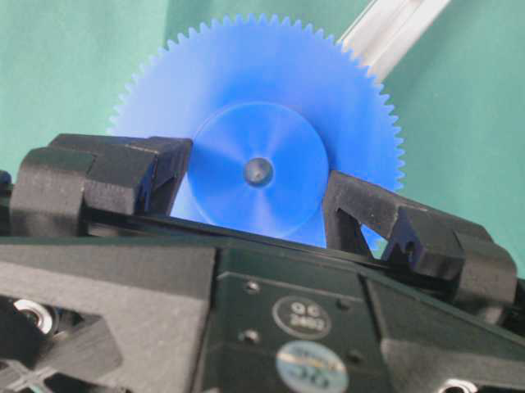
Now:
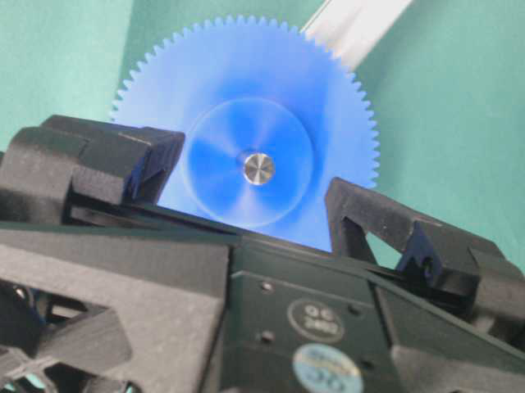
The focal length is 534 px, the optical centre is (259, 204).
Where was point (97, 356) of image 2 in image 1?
moved
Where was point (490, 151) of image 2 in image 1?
[503, 204]
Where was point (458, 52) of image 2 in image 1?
[474, 118]
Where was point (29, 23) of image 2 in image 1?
[97, 98]
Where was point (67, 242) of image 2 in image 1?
moved
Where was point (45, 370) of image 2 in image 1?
moved
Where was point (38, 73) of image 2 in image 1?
hidden
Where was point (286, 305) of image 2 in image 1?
moved
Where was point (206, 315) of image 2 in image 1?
moved
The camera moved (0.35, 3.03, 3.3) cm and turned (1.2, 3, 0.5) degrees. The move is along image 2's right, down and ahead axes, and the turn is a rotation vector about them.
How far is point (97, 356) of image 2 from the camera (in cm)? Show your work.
Match in image 1: it moved, so can't triangulate
Estimated depth ≈ 9.3 cm
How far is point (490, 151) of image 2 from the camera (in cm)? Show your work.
Match in image 1: (503, 204)
Lens distortion: small
Corrected for the turn = (503, 204) rotated by (-1.2, -3, -0.5) degrees = (470, 213)
Disparity in y = 213 − 151 = 62 px
Pixels from centre = 213 − 204 = 9 px
Depth = (focal length × move down − pixels from centre × move ahead) ÷ disparity = (534 × 3.03 − 9 × 3.3) ÷ 62 = (1618.02 − 29.7) ÷ 62 = 1588.32 ÷ 62 = 25.6 cm
